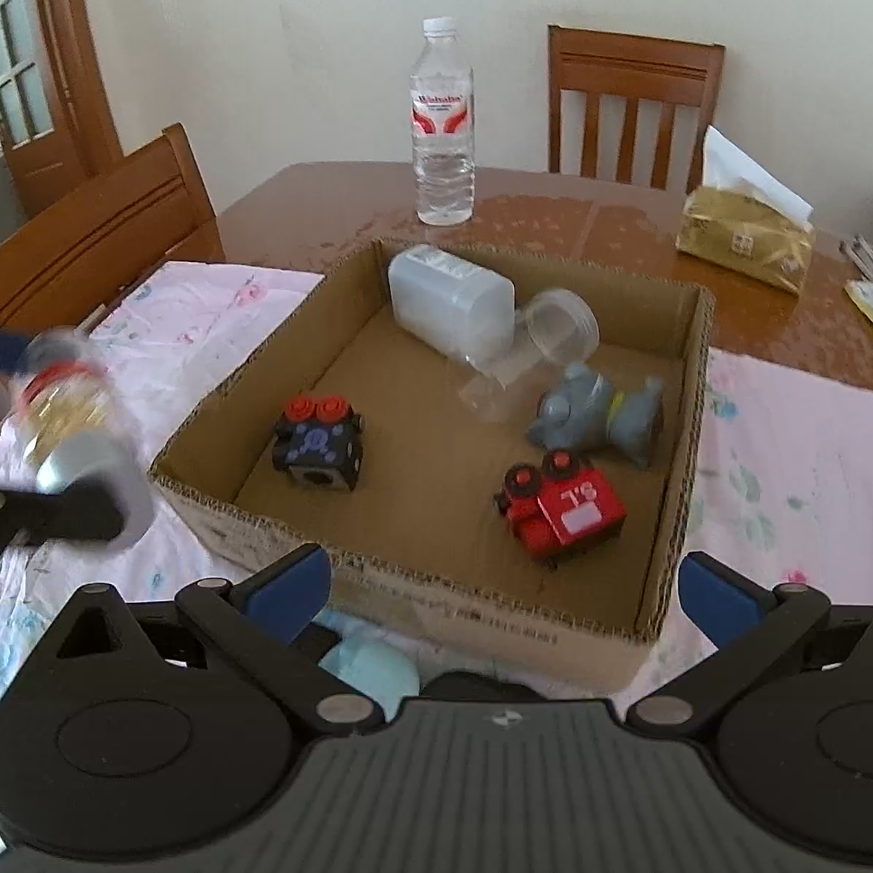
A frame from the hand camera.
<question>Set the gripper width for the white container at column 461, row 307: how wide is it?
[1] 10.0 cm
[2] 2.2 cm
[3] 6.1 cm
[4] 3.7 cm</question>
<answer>[3]</answer>
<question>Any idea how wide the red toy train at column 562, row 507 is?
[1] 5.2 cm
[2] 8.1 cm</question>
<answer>[1]</answer>
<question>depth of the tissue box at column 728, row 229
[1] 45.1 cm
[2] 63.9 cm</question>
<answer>[1]</answer>
